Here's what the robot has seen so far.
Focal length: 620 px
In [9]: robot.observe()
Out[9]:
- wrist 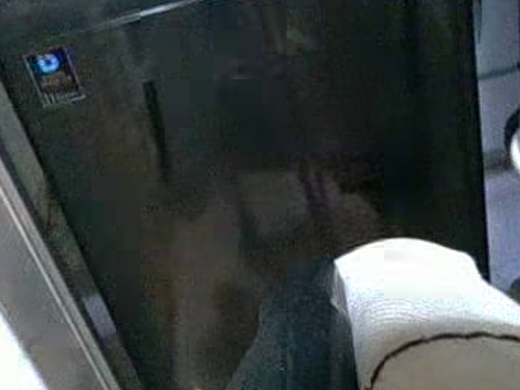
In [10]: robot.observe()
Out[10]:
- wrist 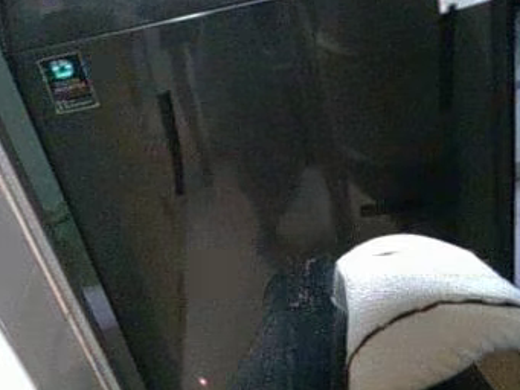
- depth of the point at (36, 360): 620 mm
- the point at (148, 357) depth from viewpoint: 803 mm
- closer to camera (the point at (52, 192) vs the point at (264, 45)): The point at (264, 45)
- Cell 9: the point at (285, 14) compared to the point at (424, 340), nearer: The point at (424, 340)
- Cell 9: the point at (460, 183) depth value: 789 mm
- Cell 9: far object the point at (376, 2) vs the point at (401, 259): The point at (376, 2)
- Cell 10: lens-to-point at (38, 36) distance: 610 mm
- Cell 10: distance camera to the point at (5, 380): 593 mm
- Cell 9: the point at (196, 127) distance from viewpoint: 690 mm
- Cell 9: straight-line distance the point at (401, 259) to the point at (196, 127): 611 mm
